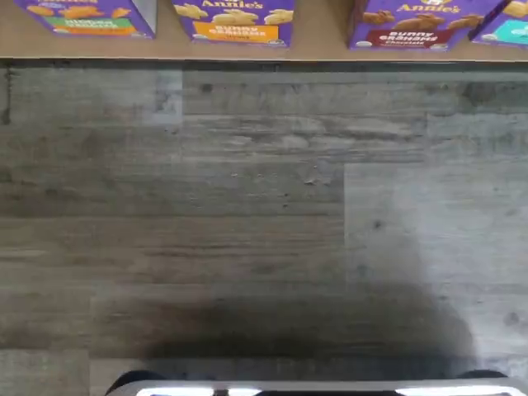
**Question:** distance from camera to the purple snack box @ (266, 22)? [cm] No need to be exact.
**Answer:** 60 centimeters

